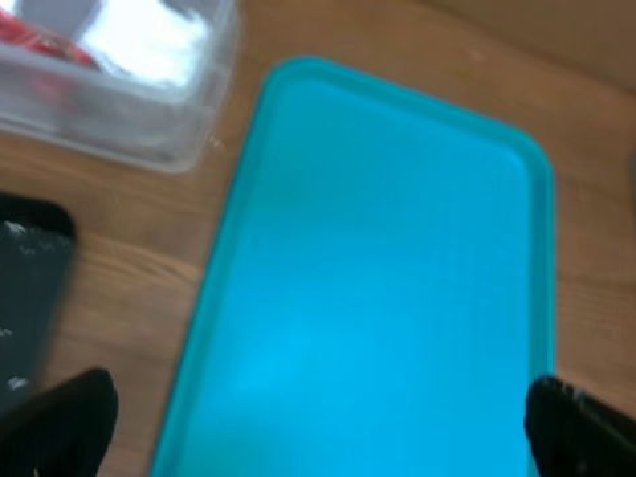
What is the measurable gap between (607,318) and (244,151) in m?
0.39

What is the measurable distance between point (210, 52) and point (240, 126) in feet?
0.35

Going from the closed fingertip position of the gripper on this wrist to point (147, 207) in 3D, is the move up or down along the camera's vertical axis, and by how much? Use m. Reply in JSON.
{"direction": "up", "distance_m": 0.058}

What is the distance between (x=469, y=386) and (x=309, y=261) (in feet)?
0.56

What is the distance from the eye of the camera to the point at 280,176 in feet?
1.23

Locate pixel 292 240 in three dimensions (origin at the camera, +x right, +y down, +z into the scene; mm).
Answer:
(-21, 2, 358)

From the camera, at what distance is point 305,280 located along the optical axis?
0.35 meters

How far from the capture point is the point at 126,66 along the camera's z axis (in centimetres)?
34.4

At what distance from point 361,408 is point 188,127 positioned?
10.41 inches

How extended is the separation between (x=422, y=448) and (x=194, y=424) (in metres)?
0.17

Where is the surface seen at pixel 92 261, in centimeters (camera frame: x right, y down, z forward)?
(-16.5, 1.7, 31.5)

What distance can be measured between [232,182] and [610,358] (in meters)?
0.39

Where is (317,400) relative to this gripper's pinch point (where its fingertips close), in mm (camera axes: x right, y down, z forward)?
(-1, 88, 228)

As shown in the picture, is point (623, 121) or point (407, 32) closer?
point (407, 32)

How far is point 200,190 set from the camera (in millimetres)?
354

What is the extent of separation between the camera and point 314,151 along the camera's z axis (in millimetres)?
391

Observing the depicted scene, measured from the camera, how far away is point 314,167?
0.39 metres

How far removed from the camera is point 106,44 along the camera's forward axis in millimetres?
342

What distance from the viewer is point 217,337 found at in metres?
0.32

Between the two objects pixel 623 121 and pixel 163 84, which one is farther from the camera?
pixel 623 121

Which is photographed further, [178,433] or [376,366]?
[376,366]

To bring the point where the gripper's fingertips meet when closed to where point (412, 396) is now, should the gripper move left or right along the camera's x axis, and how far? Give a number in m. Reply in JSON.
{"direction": "right", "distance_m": 0.075}

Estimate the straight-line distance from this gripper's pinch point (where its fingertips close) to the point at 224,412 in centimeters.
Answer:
23.7

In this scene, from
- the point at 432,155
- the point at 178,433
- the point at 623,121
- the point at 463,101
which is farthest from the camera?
the point at 623,121

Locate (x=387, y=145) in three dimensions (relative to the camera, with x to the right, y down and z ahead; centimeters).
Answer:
(6.7, -9.0, 41.4)

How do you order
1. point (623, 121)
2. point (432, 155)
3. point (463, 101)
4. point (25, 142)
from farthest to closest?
point (623, 121) > point (463, 101) > point (432, 155) > point (25, 142)

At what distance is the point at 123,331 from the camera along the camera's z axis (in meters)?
0.31
